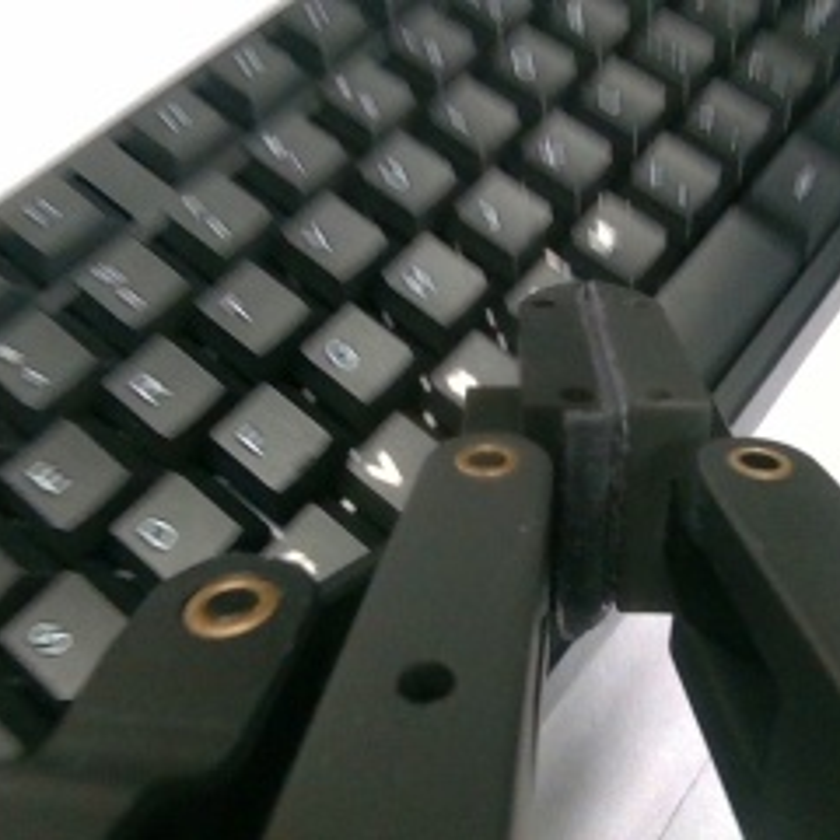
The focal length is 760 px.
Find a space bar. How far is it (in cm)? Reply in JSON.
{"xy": [726, 288], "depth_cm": 13.5}
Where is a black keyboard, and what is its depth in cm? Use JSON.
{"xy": [155, 376], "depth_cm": 11.9}
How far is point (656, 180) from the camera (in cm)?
14.2
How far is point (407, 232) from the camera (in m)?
0.137
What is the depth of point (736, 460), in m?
0.079
